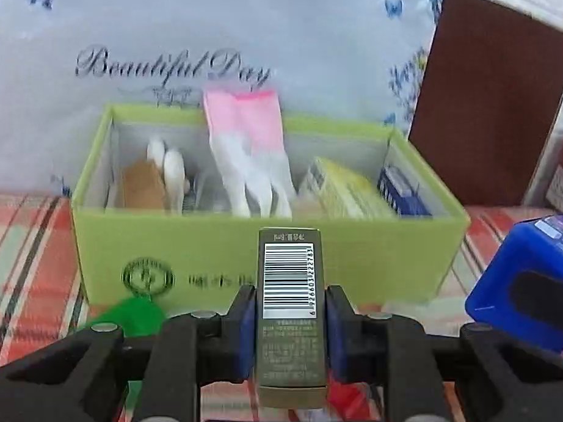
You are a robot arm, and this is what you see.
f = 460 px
versus the barcode, is the small green box at <133, 313> farther or closer in camera depth?
Answer: farther
Keeping the small green box at <133, 313> where it is, which way must the barcode be moved to reach it, right or left?
Answer: left
Depth check: is the light-green open box at <395, 261> closer to or farther from the camera than the barcode is? Answer closer or farther.
Answer: farther
If the light-green open box at <395, 261> were picked up and set down at the blue container at <512, 260>, which way would it have moved across the image: left or right?
Answer: right
In comparison to the blue container at <512, 260>, how is the small green box at <133, 313> placed relative to the camera: farther or closer?
Answer: farther
